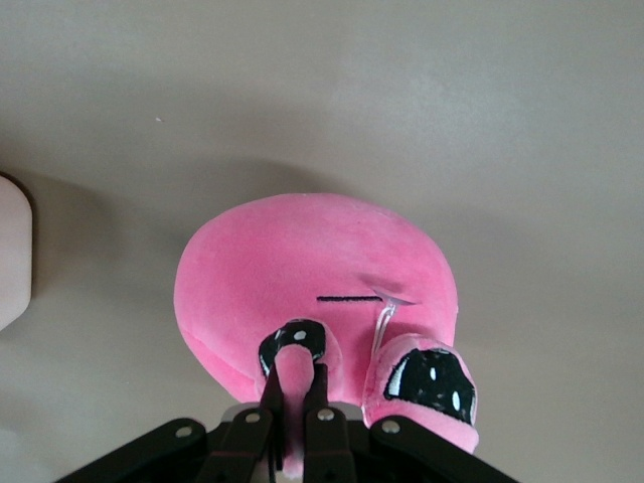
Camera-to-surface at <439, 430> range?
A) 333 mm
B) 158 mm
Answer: B
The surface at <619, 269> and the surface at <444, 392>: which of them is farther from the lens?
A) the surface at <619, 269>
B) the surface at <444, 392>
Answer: A
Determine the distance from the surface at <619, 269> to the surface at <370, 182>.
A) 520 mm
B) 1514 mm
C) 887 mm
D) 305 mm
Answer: D
